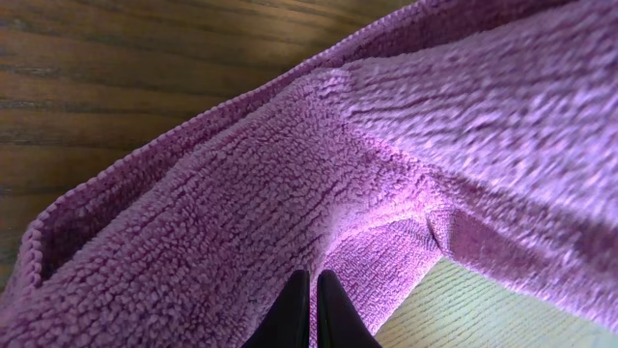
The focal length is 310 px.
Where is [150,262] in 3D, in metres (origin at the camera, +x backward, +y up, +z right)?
(-0.085, -0.024, -0.044)

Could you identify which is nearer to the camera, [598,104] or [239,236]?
[598,104]

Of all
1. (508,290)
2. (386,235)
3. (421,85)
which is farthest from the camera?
(508,290)

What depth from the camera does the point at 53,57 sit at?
0.093 metres

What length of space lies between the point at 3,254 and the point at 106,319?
3.9 centimetres

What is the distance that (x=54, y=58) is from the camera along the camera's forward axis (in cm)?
9.3

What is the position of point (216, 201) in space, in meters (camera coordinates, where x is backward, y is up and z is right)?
(-0.095, -0.008, -0.029)

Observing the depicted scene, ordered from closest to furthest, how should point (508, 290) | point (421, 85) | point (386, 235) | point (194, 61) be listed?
point (421, 85), point (194, 61), point (386, 235), point (508, 290)

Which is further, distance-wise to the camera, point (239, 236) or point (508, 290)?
point (508, 290)

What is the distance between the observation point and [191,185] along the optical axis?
0.094m

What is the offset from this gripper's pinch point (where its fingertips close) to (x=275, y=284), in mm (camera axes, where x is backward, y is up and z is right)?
(-4, -1, -10)

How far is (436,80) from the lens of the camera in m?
0.090

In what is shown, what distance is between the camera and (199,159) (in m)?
0.096

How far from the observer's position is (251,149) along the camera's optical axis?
10.1 centimetres

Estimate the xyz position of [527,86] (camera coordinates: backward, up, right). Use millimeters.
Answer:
(-76, 22, 53)

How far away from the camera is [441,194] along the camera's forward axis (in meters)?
0.121

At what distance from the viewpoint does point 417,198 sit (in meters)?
0.120

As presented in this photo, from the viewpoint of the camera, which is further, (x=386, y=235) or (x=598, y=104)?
(x=386, y=235)

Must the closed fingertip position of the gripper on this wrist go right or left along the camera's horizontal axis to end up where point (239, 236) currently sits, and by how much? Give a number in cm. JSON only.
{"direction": "left", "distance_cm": 2.1}

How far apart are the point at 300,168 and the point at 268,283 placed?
0.038 m

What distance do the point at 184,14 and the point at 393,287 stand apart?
5.69 inches

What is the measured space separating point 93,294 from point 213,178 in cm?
4.2

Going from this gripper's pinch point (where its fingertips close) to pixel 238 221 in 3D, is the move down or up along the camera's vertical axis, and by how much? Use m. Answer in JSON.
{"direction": "up", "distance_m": 0.019}

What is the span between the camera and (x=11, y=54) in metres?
0.088

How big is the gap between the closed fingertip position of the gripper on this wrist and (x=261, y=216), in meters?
0.026

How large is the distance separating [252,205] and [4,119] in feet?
0.241

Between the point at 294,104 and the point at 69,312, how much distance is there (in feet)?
0.278
